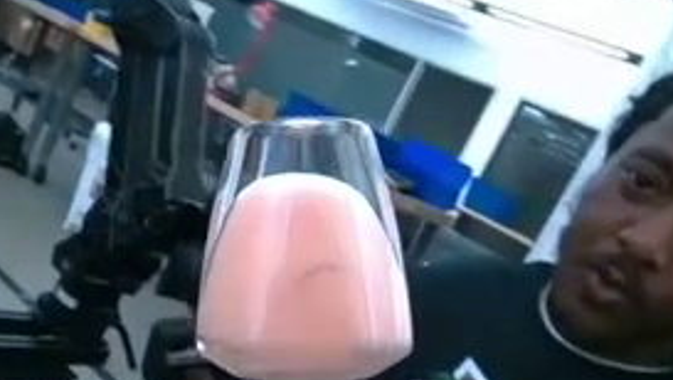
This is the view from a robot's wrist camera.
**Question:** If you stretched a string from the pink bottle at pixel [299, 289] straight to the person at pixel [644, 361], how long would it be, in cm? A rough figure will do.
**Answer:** 62 centimeters.

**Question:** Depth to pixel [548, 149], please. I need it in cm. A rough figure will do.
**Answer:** 487 centimeters.

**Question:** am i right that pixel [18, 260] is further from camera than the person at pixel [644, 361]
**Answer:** Yep.

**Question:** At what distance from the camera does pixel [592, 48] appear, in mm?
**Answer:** 5005 millimeters.

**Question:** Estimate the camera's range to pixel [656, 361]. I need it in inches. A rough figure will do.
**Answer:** 26 inches.

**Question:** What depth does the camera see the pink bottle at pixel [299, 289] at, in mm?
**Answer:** 94 millimeters.

